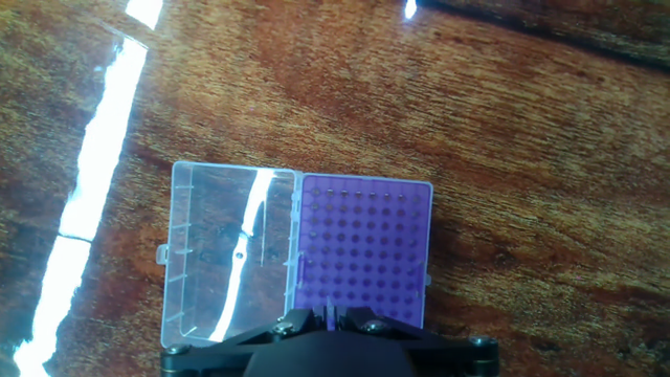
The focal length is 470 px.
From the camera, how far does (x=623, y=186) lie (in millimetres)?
336

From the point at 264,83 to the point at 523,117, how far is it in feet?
0.607

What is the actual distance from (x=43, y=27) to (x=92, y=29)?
3.5cm

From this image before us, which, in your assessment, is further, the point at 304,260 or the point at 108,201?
the point at 108,201

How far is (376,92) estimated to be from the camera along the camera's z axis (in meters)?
0.335

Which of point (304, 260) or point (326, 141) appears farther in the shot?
point (326, 141)

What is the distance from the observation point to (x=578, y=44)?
333 millimetres

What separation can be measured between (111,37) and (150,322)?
8.04 inches

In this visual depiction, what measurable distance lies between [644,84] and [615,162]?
0.059 metres

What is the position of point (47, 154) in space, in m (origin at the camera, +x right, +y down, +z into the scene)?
(-0.206, -0.021, 0.338)

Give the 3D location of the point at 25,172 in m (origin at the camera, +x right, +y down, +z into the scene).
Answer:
(-0.223, -0.008, 0.338)

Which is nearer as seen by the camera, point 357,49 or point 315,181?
point 315,181

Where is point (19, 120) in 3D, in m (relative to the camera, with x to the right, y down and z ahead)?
(-0.227, -0.045, 0.337)

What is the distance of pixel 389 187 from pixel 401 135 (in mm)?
59

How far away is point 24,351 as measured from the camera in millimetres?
341

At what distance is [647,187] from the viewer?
0.335 m

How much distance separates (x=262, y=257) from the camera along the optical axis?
0.337 metres

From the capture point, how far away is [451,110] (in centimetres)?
33.5

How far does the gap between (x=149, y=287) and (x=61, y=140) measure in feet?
0.398

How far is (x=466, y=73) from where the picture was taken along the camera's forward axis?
0.334 m

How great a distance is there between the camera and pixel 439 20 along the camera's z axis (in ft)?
1.094
